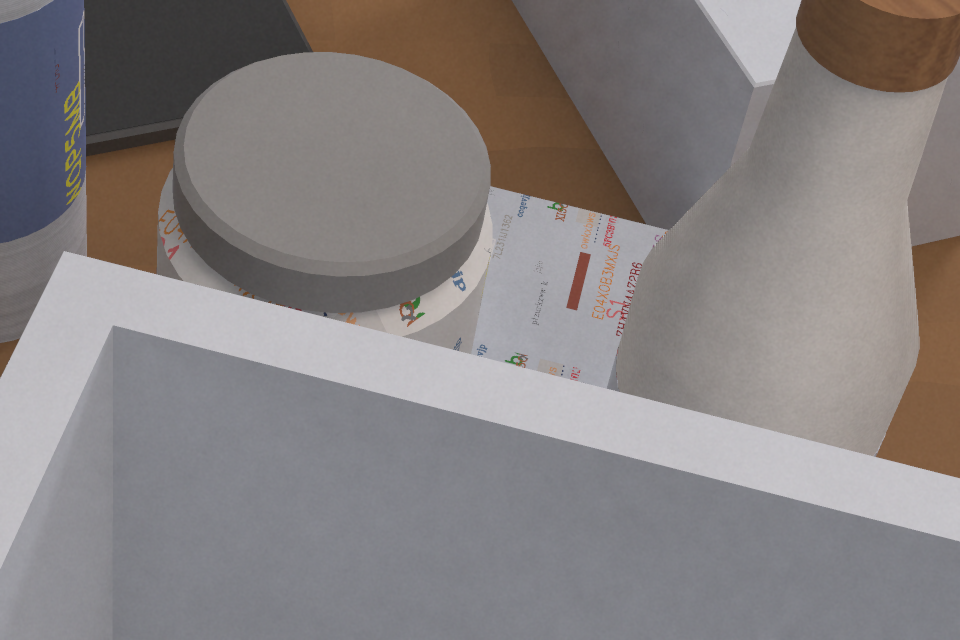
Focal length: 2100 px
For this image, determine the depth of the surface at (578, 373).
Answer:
about 562 mm
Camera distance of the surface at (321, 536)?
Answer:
about 330 mm
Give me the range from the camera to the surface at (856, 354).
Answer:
about 411 mm
